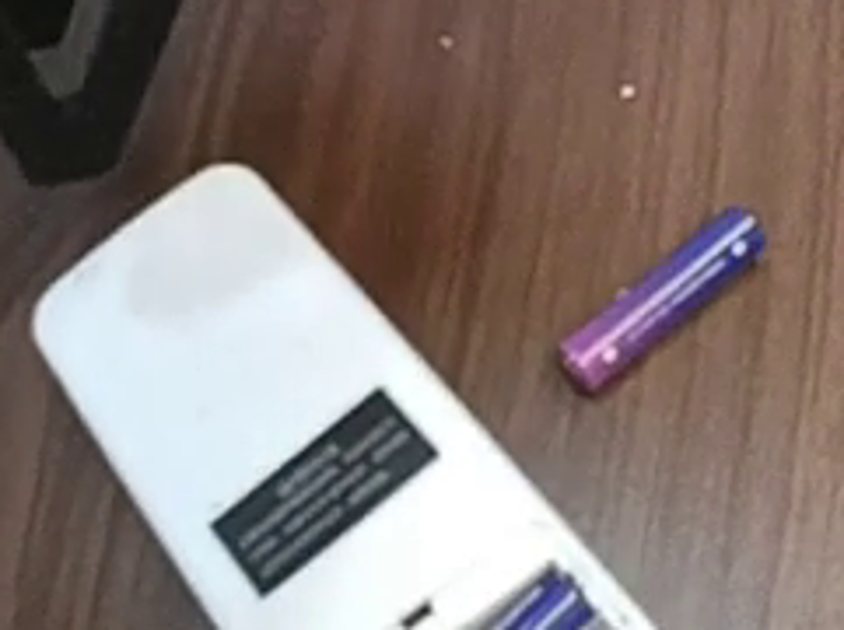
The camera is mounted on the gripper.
Switching this landscape shot to portrait by rotating it 90 degrees to the right, is the purple battery at 723,250 below or above the dark label at 365,456?
(A) above
(B) below
(B) below
If the dark label at 365,456 were knocked directly away from the purple battery at 723,250, would it slide toward the right or left edge of the picture?
(A) right
(B) left
(B) left
